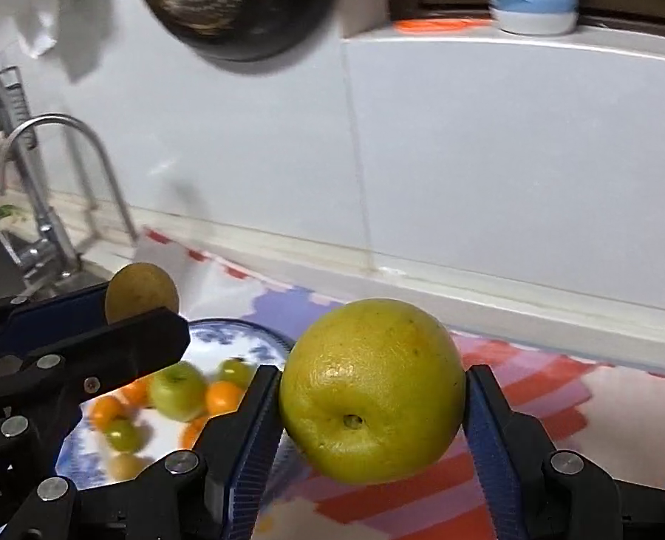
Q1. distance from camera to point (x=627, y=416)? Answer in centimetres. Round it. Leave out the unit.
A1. 28

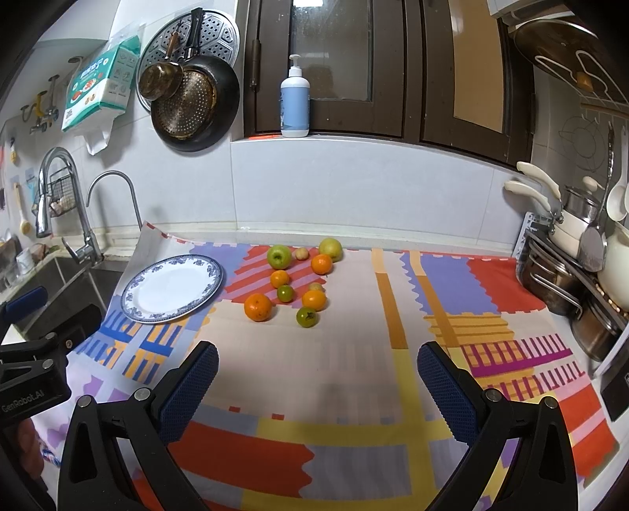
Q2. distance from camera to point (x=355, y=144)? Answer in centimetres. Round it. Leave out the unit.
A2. 43

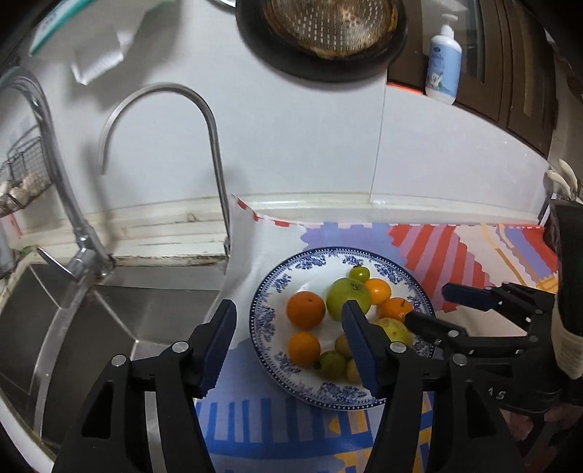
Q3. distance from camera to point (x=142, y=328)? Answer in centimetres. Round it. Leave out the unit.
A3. 24

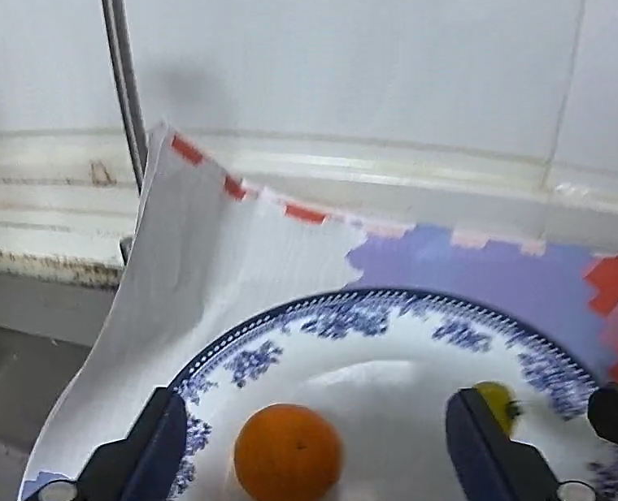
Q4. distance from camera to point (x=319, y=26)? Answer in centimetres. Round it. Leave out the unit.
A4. 26

